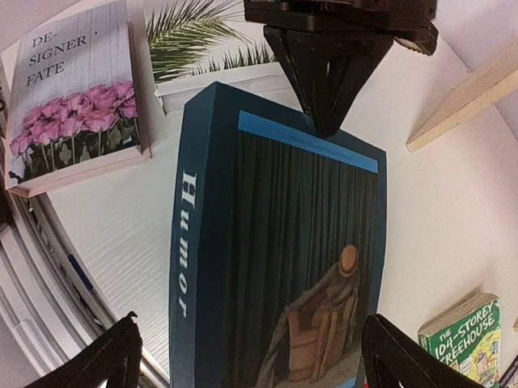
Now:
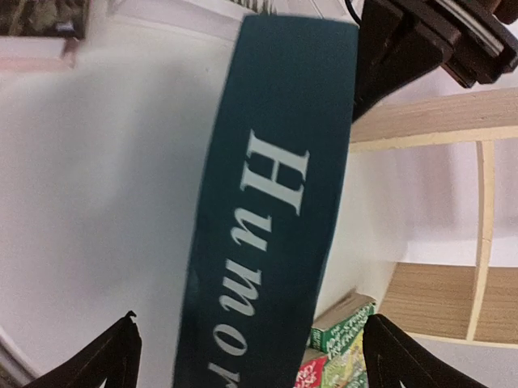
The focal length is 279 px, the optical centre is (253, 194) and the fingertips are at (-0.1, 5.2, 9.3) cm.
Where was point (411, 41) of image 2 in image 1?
[293, 47]
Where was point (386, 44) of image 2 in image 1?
[288, 59]
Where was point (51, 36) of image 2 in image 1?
[121, 148]
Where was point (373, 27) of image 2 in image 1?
[278, 51]
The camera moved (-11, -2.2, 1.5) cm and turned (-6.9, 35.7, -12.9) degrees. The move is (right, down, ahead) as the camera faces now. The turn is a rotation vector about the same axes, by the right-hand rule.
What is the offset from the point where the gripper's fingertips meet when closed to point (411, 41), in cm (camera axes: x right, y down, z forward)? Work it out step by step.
Same point in image 1: (293, 47)
Lens distortion: too large to triangulate
Estimated depth ≈ 9.6 cm
Right of the camera ≈ 6.9 cm
Down from the camera ≈ -6.7 cm
From the fingertips = (right, down, depth) − fingertips = (6.9, -6.7, 9.6) − (-0.1, 5.2, 9.3) = (7.0, -11.9, 0.3) cm
Between the fingers? no
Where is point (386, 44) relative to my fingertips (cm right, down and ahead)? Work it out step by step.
Same point in image 1: (288, 59)
Lens distortion: too large to triangulate
Estimated depth ≈ 10.5 cm
Right of the camera ≈ 6.1 cm
Down from the camera ≈ -6.9 cm
From the fingertips = (right, down, depth) − fingertips = (6.1, -6.9, 10.5) − (-0.1, 5.2, 9.3) = (6.2, -12.1, 1.2) cm
Between the fingers? no
